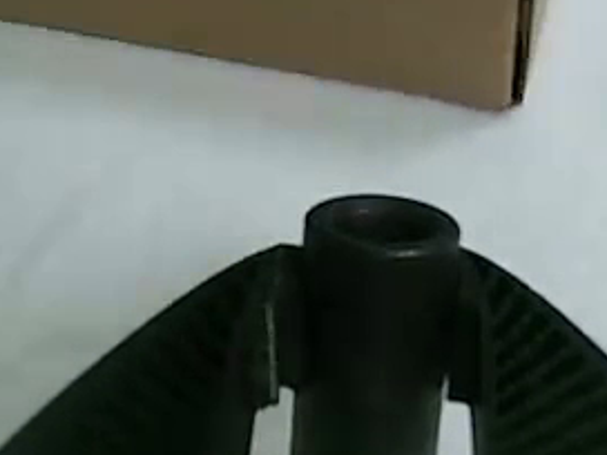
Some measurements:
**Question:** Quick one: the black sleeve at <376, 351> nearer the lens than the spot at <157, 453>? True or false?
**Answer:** False.

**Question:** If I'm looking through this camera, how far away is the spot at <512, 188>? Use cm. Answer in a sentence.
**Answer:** The depth of the spot at <512, 188> is 23.0 cm.

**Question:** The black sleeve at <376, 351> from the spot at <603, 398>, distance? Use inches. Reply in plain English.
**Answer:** Straight-line distance, the black sleeve at <376, 351> to the spot at <603, 398>: 1.3 in.

